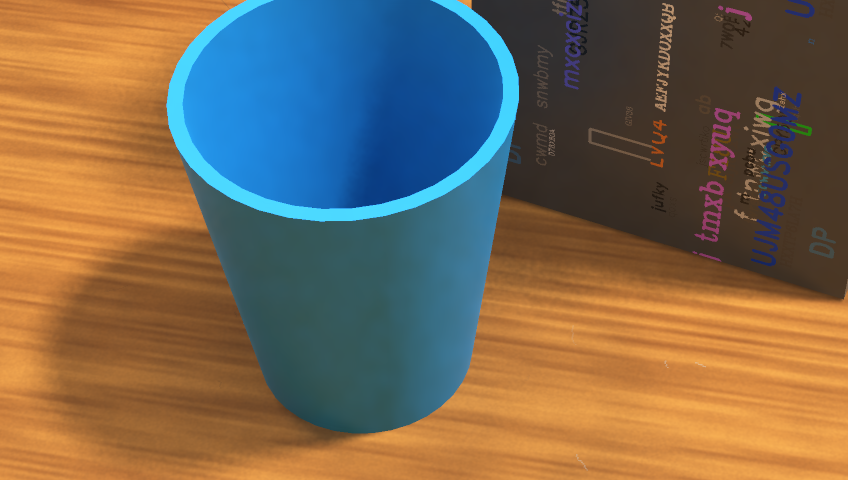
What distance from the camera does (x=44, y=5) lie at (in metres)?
0.500

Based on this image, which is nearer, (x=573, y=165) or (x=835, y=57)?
(x=835, y=57)

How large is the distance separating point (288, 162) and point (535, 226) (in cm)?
6.6

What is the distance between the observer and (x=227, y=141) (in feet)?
1.275

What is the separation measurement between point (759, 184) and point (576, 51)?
0.158 feet

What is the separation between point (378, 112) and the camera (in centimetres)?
40.4

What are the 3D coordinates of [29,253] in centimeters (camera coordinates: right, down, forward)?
(-9.0, 0.3, 44.3)

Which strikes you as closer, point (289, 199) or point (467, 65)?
point (467, 65)

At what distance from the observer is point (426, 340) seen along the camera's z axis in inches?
15.08

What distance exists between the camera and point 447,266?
366 millimetres

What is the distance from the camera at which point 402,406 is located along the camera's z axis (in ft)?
1.312

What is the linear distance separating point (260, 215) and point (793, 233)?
13.0 centimetres

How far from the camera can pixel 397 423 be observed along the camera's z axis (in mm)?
405

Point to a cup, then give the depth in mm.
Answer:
(351, 139), 409 mm

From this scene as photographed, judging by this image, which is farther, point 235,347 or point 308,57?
point 235,347

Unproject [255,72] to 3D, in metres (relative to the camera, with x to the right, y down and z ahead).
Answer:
(-0.034, -0.034, 0.389)

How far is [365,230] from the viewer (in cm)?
34.5

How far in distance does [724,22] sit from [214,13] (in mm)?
161
